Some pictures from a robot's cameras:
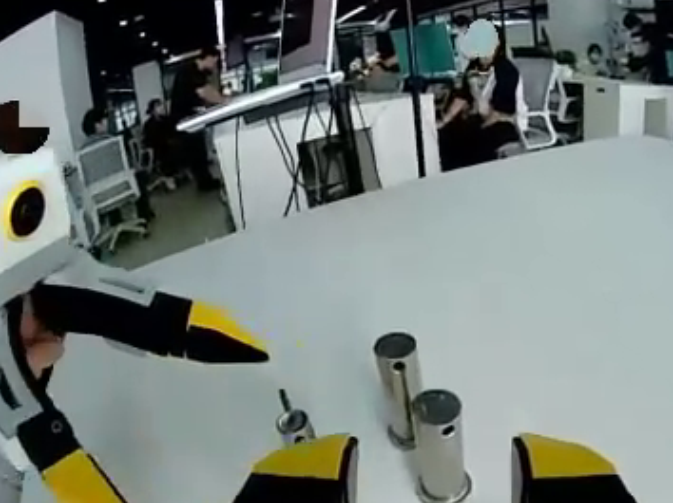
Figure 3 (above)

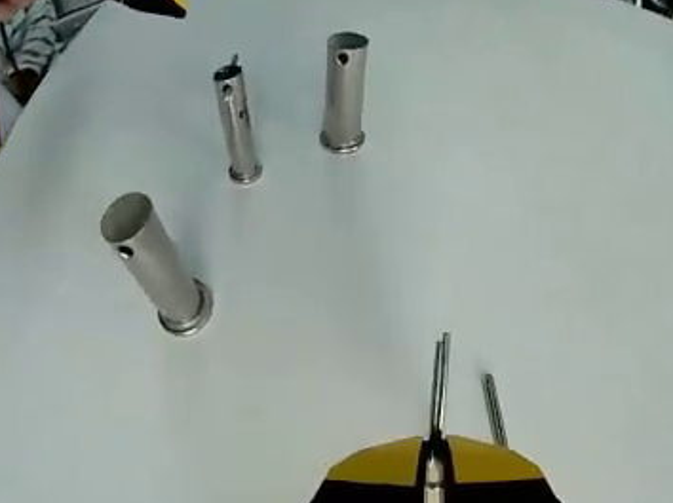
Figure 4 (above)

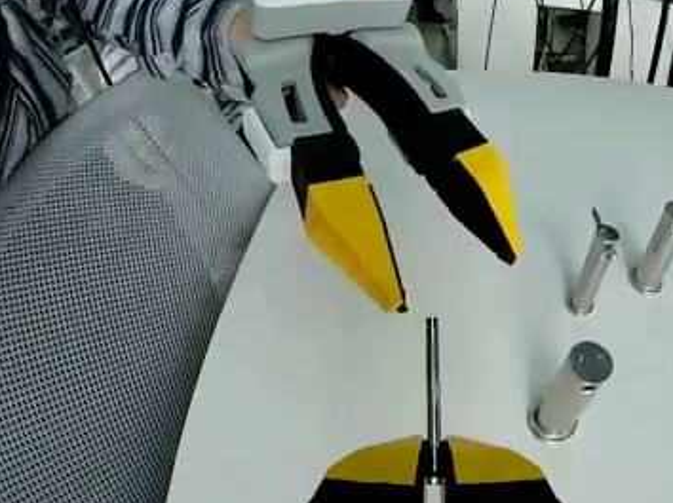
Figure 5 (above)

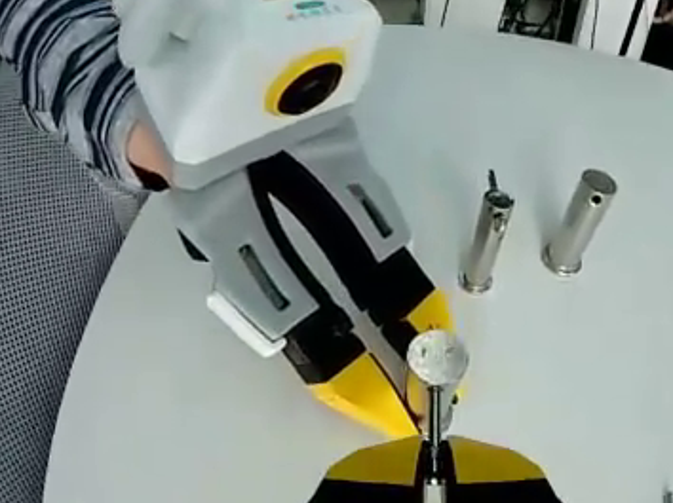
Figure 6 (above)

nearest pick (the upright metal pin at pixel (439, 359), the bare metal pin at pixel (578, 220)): the upright metal pin
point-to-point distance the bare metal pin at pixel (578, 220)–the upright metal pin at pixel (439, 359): 0.12 m
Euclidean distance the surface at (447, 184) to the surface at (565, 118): 0.17 m
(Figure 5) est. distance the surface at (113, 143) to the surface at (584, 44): 2.61 m
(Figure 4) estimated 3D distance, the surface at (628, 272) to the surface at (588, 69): 0.24 m
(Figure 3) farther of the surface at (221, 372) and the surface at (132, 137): the surface at (132, 137)
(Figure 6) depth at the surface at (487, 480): 0.08 m
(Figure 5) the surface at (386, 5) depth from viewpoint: 0.16 m
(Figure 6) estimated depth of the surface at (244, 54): 0.09 m
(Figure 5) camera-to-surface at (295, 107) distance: 0.15 m
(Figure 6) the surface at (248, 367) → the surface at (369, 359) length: 0.08 m
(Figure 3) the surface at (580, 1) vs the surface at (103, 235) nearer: the surface at (103, 235)
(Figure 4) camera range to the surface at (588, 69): 0.31 m
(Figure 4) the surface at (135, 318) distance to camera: 0.17 m
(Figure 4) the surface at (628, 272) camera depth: 0.18 m
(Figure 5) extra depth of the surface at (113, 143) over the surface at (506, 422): 0.08 m
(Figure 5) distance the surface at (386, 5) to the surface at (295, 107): 0.07 m
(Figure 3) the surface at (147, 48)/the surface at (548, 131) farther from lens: the surface at (147, 48)
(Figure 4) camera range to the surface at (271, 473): 0.13 m
